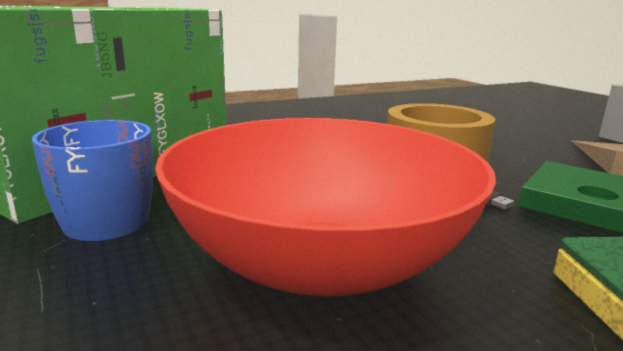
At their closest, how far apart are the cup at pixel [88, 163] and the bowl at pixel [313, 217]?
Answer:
26 millimetres
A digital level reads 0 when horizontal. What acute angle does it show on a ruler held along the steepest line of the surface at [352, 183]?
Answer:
46°
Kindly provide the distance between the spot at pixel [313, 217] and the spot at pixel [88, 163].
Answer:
147 millimetres
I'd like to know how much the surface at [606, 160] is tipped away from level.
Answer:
90°
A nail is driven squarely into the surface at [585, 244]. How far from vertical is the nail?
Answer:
0°
